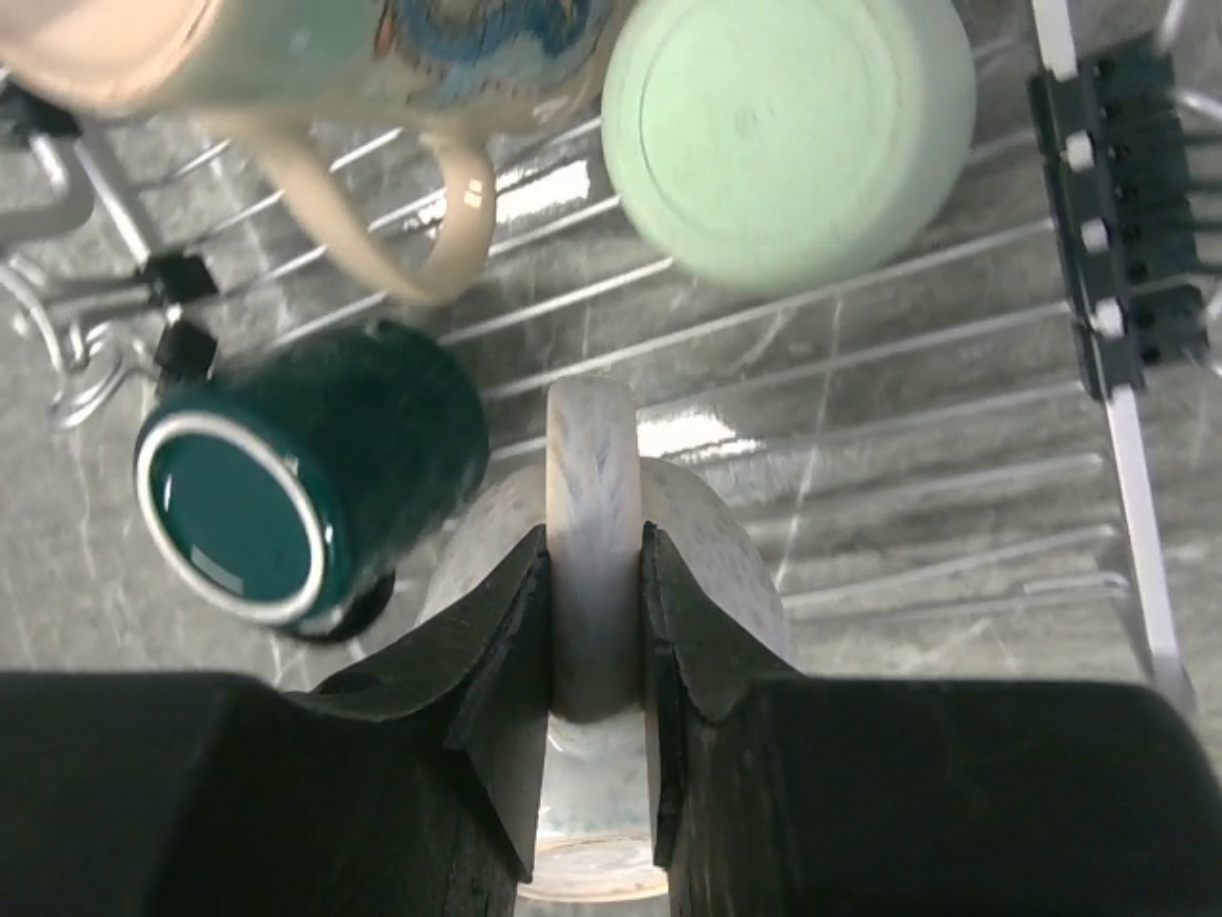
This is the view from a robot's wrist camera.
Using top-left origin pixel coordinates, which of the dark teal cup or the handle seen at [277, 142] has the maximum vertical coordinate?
The dark teal cup

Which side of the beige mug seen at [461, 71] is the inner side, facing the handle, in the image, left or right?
Left

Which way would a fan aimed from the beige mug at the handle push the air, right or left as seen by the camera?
Left

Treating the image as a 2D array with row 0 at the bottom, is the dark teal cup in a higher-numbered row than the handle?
No

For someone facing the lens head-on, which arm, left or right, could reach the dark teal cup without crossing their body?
Right

